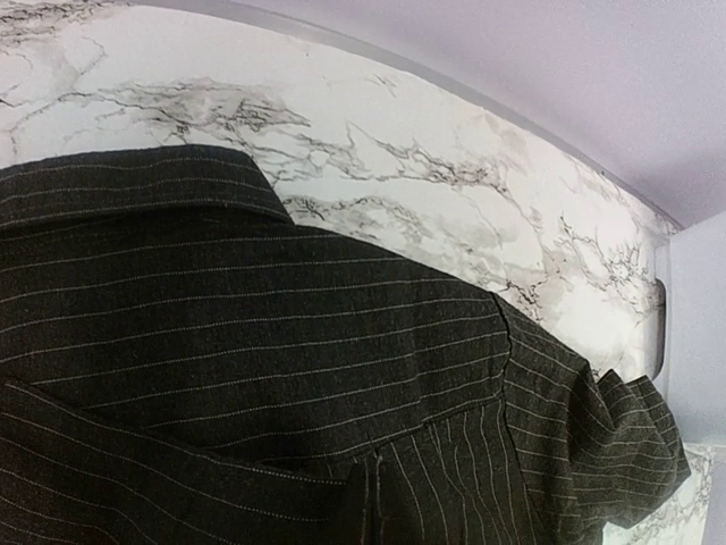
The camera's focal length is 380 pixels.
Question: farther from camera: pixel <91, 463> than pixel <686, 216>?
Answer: no

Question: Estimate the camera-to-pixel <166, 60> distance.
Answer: I'd estimate 161 millimetres.

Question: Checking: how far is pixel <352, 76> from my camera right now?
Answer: Maybe 210 millimetres.

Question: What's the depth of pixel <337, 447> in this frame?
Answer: I'd estimate 146 millimetres.

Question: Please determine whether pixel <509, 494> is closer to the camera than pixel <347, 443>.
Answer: no

